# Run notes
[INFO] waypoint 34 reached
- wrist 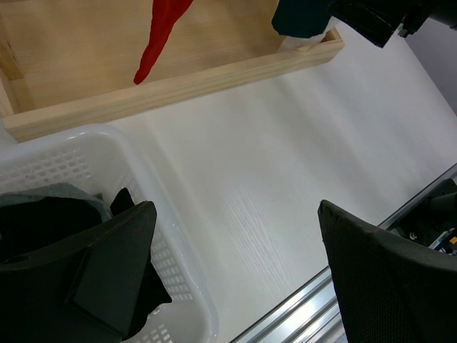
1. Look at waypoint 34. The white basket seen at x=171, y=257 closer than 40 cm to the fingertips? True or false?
True.
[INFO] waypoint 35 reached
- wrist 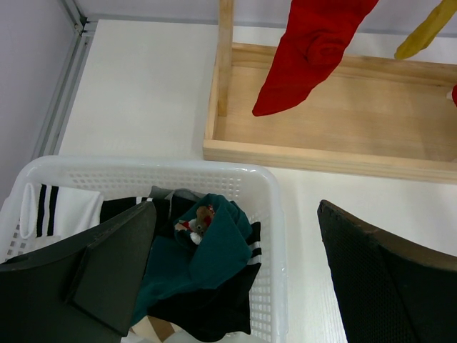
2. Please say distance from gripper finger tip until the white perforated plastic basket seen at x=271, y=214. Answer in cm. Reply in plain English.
Right now, the white perforated plastic basket seen at x=271, y=214 is 21.7 cm from the gripper tips.
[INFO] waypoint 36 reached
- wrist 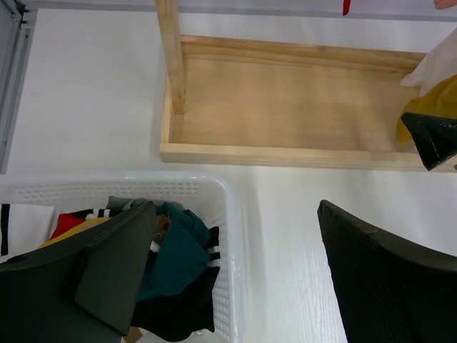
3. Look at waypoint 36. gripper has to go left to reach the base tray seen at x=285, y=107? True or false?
False.
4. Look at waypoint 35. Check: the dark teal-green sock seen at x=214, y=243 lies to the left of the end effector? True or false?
True.
